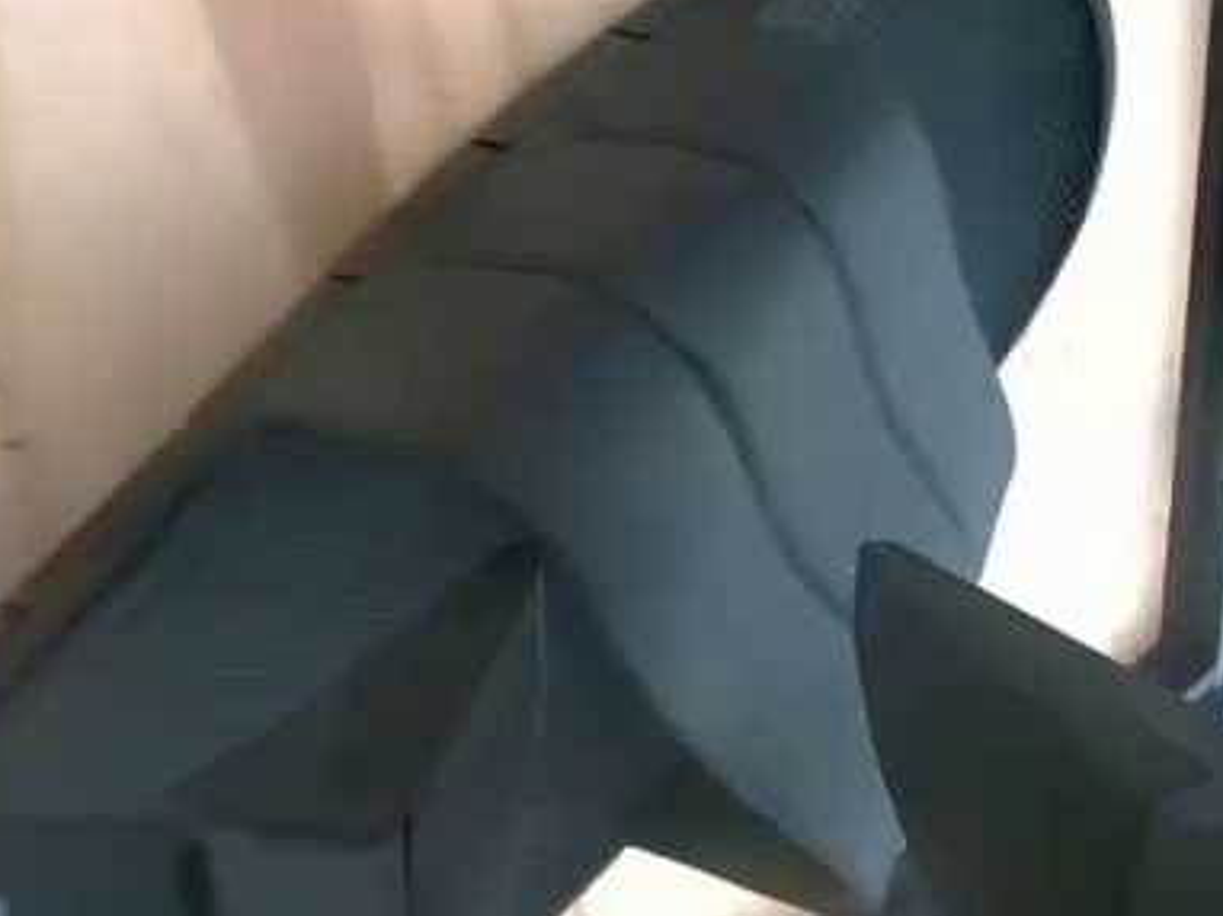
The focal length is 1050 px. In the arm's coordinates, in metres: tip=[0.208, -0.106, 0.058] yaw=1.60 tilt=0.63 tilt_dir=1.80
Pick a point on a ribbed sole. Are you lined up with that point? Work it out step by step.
Ribbed sole: at (978, 91)
Spot straight below the gripper: (649, 538)
Gap right in the image ≈ 0.106 m
Gap up in the image ≈ 0.054 m
Image right, in the arm's axes = (cos(yaw), sin(yaw)) = (cos(1.60), sin(1.60)) = (-0.029, 1.000)
Image up, in the arm's axes = (-sin(yaw), cos(yaw)) = (-1.000, -0.029)
Move = gap right × image right + gap up × image up = 0.106 × (-0.029, 1.000) + 0.054 × (-1.000, -0.029) = (-0.057, 0.104) m
New position = tip + move = (0.208, -0.106) + (-0.057, 0.104) = (0.151, -0.002) m
Length of the move = √((-0.057)² + 0.104²) = 0.119 m
Lined up (within 0.02 m)? 0.119 ≥ 0.02, so no
